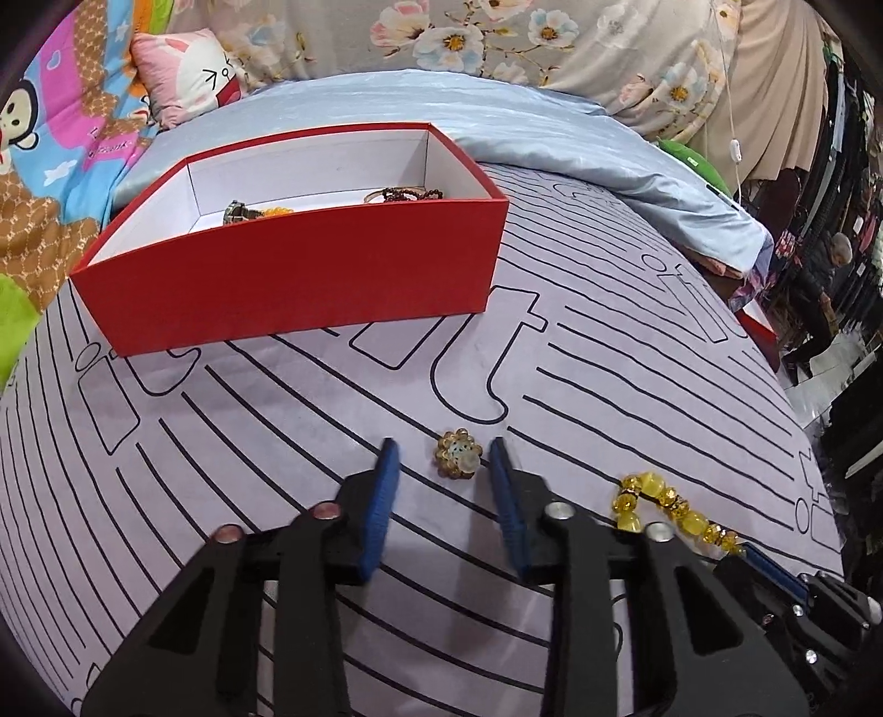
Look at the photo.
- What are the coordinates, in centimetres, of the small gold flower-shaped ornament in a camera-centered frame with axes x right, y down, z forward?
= (0.6, 3.9, 12.2)
